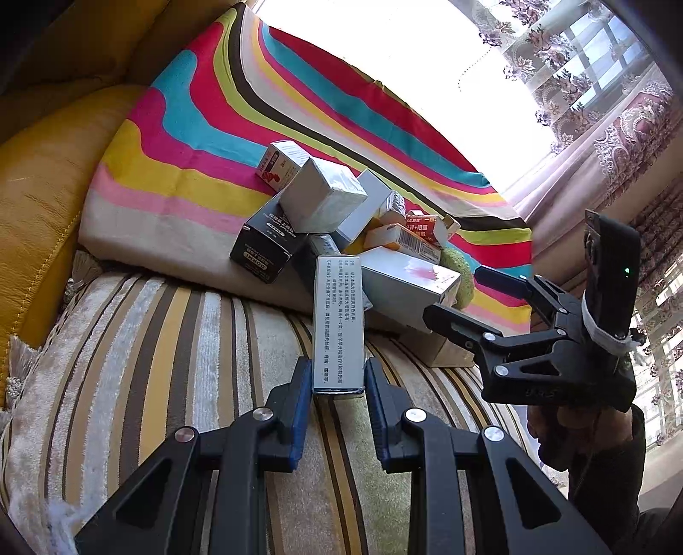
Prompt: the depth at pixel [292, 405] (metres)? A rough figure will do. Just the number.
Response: 0.08

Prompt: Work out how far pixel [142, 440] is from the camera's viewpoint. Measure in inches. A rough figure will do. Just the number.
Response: 3

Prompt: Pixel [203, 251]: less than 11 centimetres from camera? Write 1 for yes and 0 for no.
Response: 0

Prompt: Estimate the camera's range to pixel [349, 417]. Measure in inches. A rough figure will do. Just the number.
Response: 5

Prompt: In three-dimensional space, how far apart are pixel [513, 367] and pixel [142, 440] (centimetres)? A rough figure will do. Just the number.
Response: 16

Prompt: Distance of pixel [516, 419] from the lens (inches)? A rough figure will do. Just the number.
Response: 9

